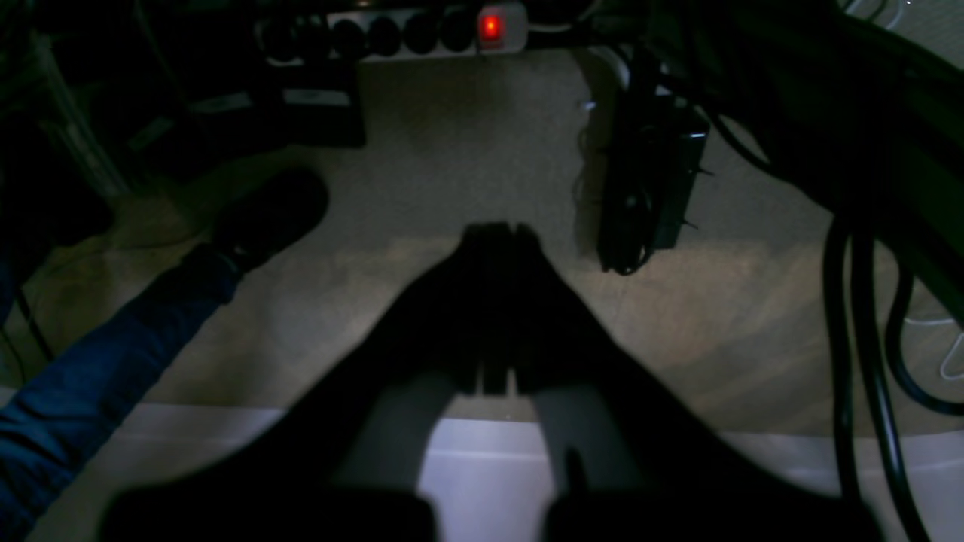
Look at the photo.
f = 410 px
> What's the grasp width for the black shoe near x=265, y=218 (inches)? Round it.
roughly 4 in
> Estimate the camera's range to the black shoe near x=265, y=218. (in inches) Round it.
roughly 26 in
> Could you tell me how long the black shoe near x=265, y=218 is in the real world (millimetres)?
roughly 193 mm
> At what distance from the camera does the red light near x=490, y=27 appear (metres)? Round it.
roughly 0.44 m
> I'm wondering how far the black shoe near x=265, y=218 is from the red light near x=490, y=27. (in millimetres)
roughly 457 mm
